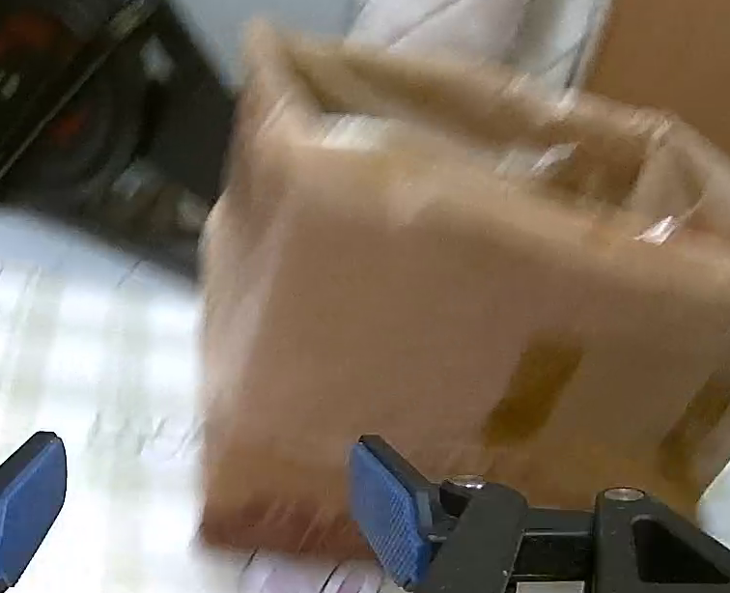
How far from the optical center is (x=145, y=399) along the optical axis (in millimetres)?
426

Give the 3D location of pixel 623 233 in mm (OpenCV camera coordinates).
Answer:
(97, -22, 256)

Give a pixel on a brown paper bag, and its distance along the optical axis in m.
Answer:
[491, 321], 0.262 m

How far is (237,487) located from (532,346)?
0.470 ft

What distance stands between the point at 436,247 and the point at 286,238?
5.0 cm

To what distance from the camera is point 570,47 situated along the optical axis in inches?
33.74

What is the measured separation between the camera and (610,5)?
26.08 inches

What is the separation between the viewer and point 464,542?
88 mm

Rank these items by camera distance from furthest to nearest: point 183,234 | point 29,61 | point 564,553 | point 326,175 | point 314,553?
1. point 183,234
2. point 29,61
3. point 314,553
4. point 326,175
5. point 564,553

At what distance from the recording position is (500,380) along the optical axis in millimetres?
281

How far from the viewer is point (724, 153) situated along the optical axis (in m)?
0.703

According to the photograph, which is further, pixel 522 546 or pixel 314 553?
pixel 314 553

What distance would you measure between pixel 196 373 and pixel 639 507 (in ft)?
1.294

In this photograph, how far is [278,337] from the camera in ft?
0.835

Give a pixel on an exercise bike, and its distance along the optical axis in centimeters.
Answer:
(67, 79), 118.0 centimeters

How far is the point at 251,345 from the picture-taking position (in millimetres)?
261

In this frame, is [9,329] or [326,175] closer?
[326,175]

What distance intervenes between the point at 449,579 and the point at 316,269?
16.8 centimetres

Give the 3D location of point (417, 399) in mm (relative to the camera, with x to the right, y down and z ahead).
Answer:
(21, 40, 282)
